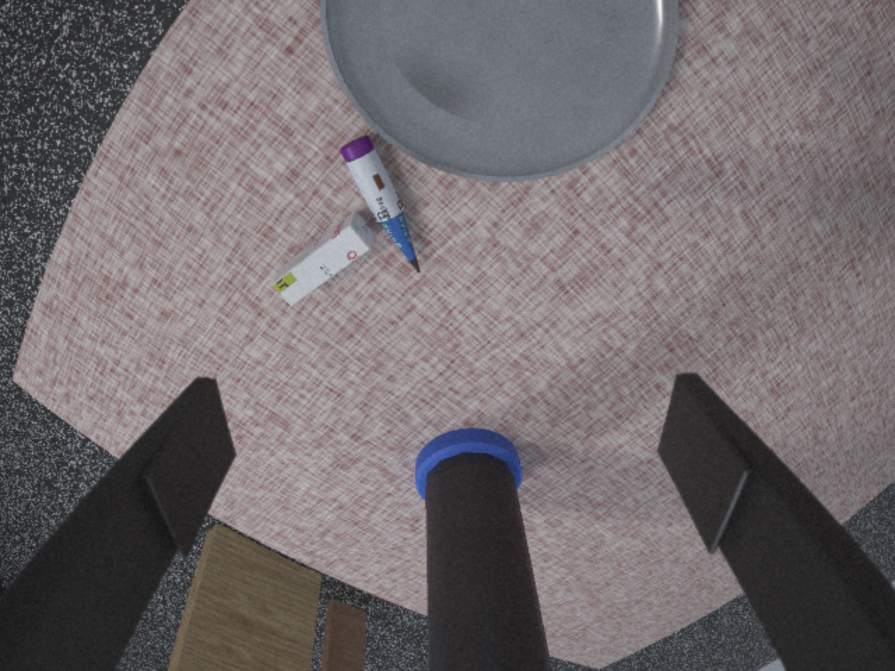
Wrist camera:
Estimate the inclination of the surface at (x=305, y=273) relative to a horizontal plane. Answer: 0°
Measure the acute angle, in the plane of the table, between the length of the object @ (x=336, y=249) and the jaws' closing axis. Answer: 34°
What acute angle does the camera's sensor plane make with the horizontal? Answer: 32°
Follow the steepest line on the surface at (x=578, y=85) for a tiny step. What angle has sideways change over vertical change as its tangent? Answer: 90°
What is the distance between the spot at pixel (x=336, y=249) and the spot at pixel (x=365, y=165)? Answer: 0.052 m
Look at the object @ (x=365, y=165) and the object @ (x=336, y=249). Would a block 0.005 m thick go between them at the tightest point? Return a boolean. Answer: true
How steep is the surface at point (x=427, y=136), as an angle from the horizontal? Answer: 21°
